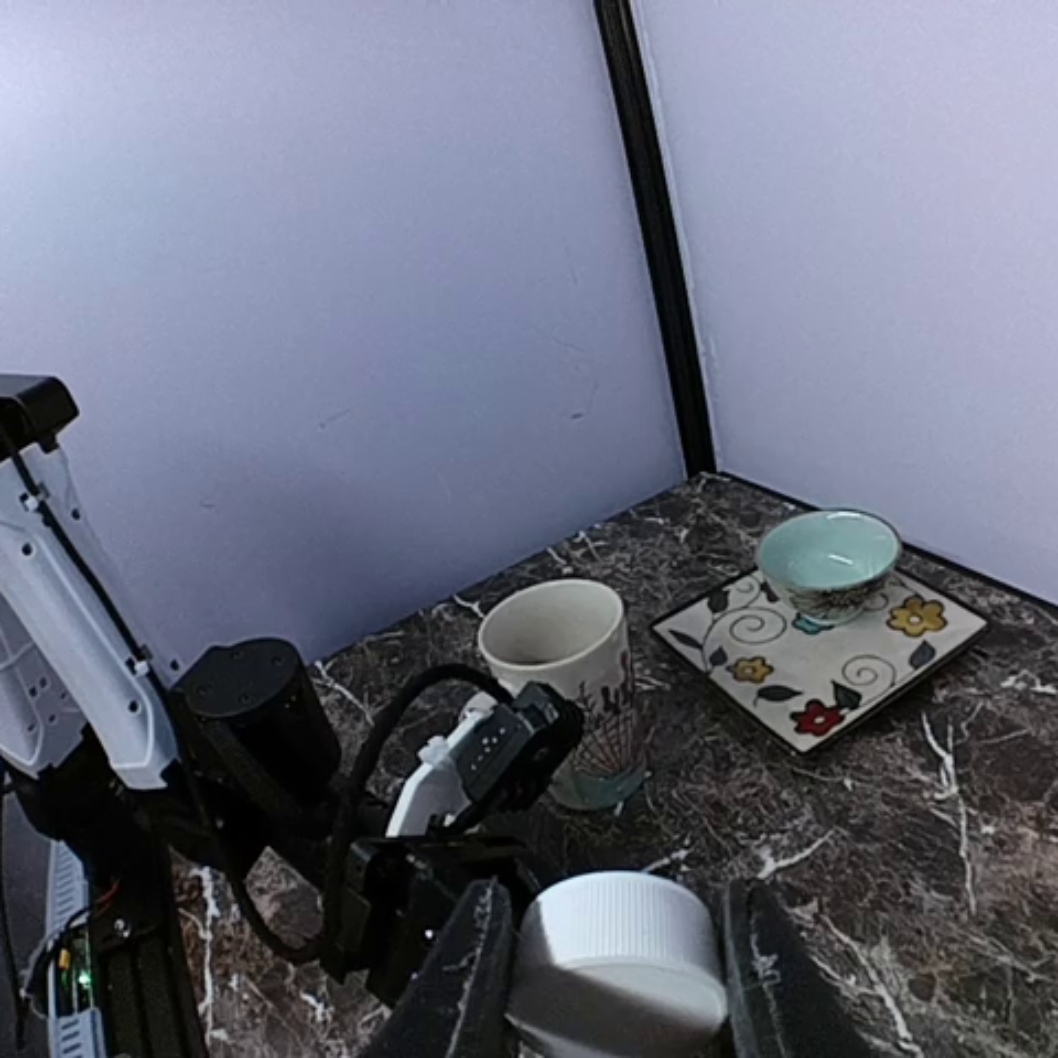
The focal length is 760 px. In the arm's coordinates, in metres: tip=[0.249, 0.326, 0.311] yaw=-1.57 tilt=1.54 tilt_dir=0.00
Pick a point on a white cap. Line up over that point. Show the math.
White cap: pixel (618, 975)
Going straight down, the gripper lands at: (617, 913)
Gap right in the image ≈ 0.002 m
Gap up in the image ≈ -0.014 m
Image right, in the arm's axes = (cos(yaw), sin(yaw)) = (cos(-1.57), sin(-1.57)) = (0.001, -1.000)
Image up, in the arm's axes = (-sin(yaw), cos(yaw)) = (1.000, 0.001)
Move = gap right × image right + gap up × image up = 0.002 × (0.001, -1.000) + (-0.014) × (1.000, 0.001) = (-0.014, -0.002) m
Goal = tip + move = (0.249, 0.326) + (-0.014, -0.002) = (0.235, 0.324) m
Distance to move = √((-0.014)² + (-0.002)²) = 0.014 m
Already lined up (within 0.02 m)? 0.014 < 0.02, so yes
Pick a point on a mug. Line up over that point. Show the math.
Mug: pixel (558, 633)
Going straight down, the gripper lands at: (617, 913)
Gap right in the image ≈ -0.074 m
Gap up in the image ≈ 0.355 m
Image right, in the arm's axes = (cos(yaw), sin(yaw)) = (cos(-1.57), sin(-1.57)) = (0.001, -1.000)
Image up, in the arm's axes = (-sin(yaw), cos(yaw)) = (1.000, 0.001)
Move = gap right × image right + gap up × image up = -0.074 × (0.001, -1.000) + 0.355 × (1.000, 0.001) = (0.355, 0.074) m
Goal = tip + move = (0.249, 0.326) + (0.355, 0.074) = (0.604, 0.400) m
Distance to move = √(0.355² + 0.074²) = 0.363 m
Already lined up (within 0.02 m)? 0.363 ≥ 0.02, so no
